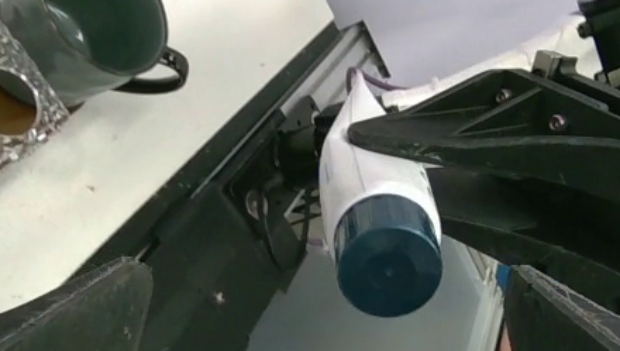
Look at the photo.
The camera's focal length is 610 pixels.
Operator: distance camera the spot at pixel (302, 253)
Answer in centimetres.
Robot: 66.2 cm.
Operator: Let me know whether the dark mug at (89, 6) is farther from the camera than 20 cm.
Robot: Yes.
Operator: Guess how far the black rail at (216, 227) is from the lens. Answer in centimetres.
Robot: 57.2 cm.
